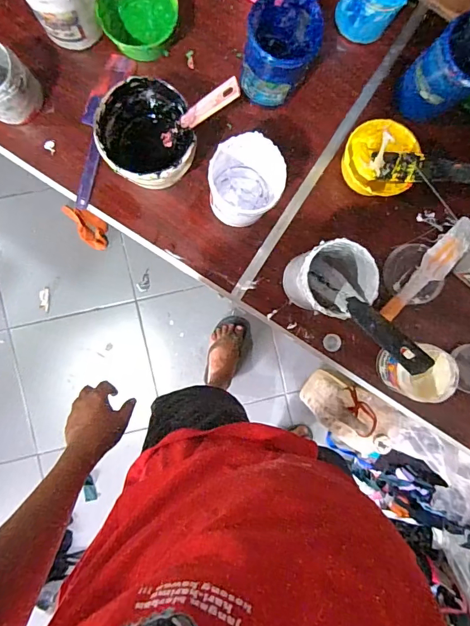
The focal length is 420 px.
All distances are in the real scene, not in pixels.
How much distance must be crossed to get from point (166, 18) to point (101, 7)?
0.310ft

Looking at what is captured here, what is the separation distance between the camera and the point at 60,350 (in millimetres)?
1355

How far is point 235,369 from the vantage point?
1.36 meters

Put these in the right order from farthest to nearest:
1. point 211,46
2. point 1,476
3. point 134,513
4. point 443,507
1. point 1,476
2. point 443,507
3. point 211,46
4. point 134,513

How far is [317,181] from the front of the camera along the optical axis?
0.66m

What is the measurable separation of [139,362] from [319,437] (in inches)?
24.51

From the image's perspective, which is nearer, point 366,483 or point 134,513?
point 134,513

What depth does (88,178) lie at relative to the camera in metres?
0.63

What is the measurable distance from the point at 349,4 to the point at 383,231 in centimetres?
34.7

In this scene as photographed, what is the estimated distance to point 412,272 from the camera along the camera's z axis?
0.67m

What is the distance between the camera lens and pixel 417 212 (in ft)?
2.23

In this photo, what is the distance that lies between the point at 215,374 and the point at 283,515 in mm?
951

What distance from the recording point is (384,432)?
3.581 feet

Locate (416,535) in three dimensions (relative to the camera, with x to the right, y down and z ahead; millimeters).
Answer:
(498, 607, 1195)

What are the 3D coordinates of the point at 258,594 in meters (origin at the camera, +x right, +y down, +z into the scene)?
(0.014, 0.160, 0.254)

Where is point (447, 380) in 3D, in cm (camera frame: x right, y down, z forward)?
(31.1, 9.7, 61.8)

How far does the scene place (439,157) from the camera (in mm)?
627

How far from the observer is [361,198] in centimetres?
66.8

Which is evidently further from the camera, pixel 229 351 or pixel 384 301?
pixel 229 351

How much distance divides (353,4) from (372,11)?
0.03 meters

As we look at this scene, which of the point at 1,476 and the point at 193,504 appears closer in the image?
the point at 193,504

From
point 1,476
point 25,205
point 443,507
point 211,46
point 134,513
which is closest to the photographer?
point 134,513

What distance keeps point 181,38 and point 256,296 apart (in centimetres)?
42.1
